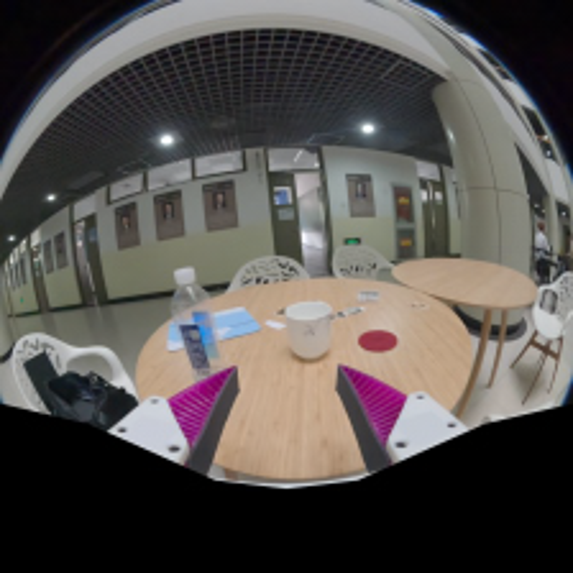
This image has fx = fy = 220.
width (the white cup)	74 millimetres
sensor-to-white cup distance	385 millimetres
d(the blue cloth near (226, 328), the red coaster near (377, 338))	390 millimetres
the round wooden table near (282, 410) depth	294 millimetres
the red coaster depth value	460 millimetres
